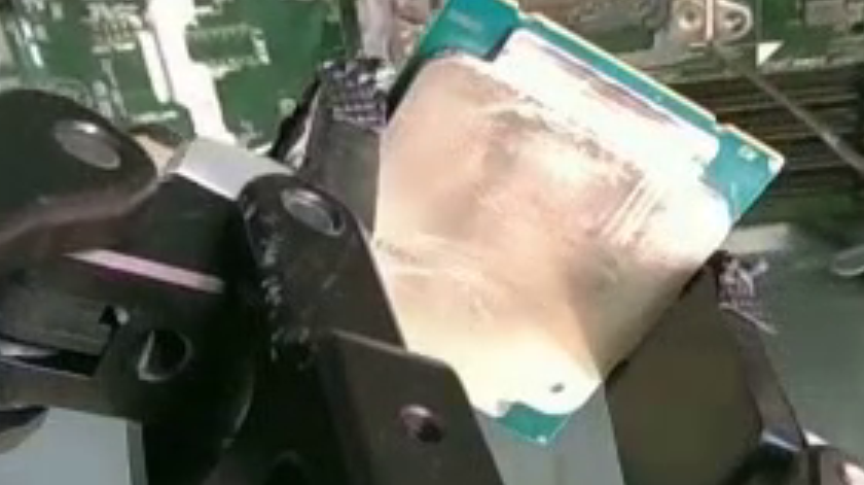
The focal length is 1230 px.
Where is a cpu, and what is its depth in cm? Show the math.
Position in the image: (538, 227)
Edge pixels: (380, 136), (666, 302)
Span in the image = √((666 − 380)² + (302 − 136)²) = 331 px
Real span ≈ 4.1 cm
Distance = focal length × real span / span in the image = 1230 × 4.1 / 331 = 15.2 cm
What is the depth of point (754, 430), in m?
0.126
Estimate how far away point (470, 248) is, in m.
0.146
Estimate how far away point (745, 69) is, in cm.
32.1
